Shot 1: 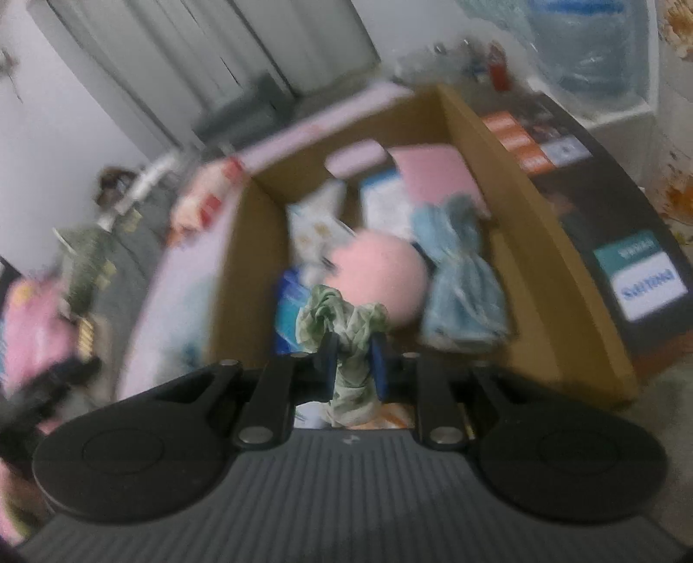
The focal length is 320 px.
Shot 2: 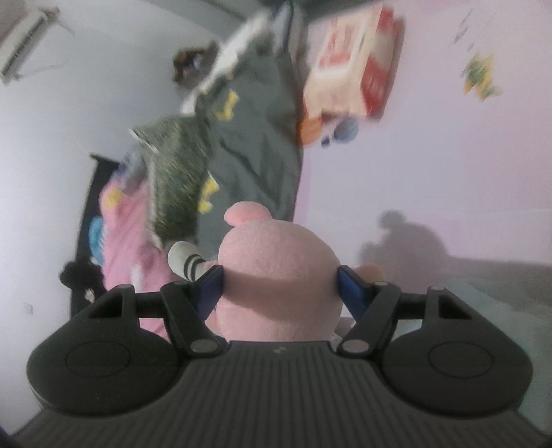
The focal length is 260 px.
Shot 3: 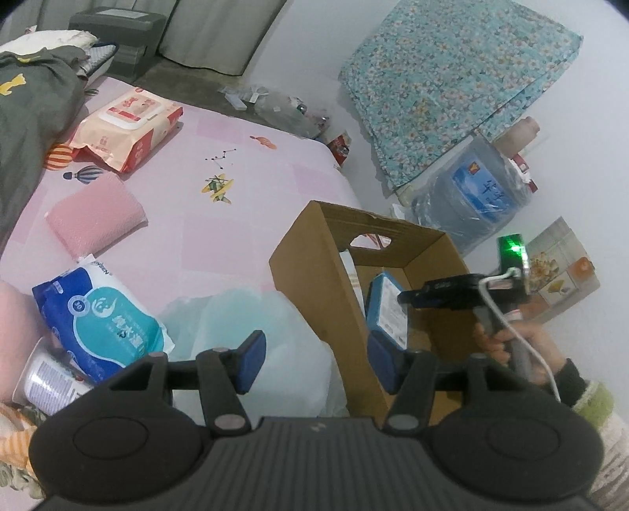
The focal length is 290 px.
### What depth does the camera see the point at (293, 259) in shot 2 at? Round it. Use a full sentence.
The camera sees the point at (293, 259) in shot 2 at a depth of 12 cm.

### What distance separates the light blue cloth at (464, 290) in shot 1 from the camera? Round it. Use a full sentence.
From where the picture was taken, the light blue cloth at (464, 290) in shot 1 is about 25 cm away.

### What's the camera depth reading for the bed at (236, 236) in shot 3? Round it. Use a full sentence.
Looking through the camera, the bed at (236, 236) in shot 3 is about 38 cm away.

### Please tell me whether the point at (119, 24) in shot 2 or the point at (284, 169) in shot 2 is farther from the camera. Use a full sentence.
Given the point at (119, 24) in shot 2 and the point at (284, 169) in shot 2, the farther one from the lens is the point at (119, 24) in shot 2.

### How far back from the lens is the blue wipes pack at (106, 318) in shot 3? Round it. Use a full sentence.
The range from the camera to the blue wipes pack at (106, 318) in shot 3 is 19 cm.

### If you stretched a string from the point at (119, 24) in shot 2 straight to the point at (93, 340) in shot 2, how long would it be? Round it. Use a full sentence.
Measured point to point, the point at (119, 24) in shot 2 and the point at (93, 340) in shot 2 are 288 cm apart.

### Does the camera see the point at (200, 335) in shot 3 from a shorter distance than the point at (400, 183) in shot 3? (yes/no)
Yes

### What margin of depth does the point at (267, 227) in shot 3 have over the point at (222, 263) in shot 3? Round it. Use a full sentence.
The point at (267, 227) in shot 3 is more remote from the camera than the point at (222, 263) in shot 3 by 8 cm.

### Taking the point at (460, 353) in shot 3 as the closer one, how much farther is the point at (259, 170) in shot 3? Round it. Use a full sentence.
Subtracting the depth of the point at (460, 353) in shot 3 from that of the point at (259, 170) in shot 3 gives 7 cm.

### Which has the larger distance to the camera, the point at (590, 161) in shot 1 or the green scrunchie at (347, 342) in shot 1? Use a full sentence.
When the point at (590, 161) in shot 1 and the green scrunchie at (347, 342) in shot 1 are compared by camera distance, the farther is the point at (590, 161) in shot 1.

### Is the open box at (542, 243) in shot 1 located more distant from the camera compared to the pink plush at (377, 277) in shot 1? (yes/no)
No

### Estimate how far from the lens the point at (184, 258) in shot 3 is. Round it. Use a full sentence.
The distance between the lens and the point at (184, 258) in shot 3 is 32 cm.

